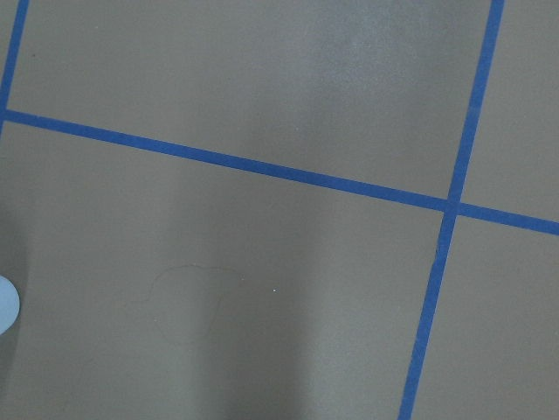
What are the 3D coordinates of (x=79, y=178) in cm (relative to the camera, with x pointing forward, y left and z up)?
(35.6, 17.7, 2.6)

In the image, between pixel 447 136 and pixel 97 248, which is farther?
pixel 97 248

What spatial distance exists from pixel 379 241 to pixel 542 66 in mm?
188

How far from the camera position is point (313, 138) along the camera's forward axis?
13.19 inches

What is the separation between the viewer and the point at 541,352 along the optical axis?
1.050 feet

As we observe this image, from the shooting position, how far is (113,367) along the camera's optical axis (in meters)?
0.355

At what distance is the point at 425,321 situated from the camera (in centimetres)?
32.9

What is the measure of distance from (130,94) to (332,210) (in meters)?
0.201

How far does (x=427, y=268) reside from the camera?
1.073 ft

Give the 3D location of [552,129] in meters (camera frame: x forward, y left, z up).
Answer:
(0.316, -0.215, 0.063)

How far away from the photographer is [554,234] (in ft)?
1.041

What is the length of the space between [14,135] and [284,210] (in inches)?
9.96

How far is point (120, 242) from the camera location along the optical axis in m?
0.353

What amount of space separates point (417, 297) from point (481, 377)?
0.271ft

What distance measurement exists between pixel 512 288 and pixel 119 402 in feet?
1.135

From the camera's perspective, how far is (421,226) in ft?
1.073

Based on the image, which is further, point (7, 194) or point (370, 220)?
point (7, 194)

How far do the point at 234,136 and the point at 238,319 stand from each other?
0.510 ft

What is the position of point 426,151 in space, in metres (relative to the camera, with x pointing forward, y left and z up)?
(0.326, -0.119, 0.046)

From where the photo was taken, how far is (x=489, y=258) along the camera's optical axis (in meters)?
0.322
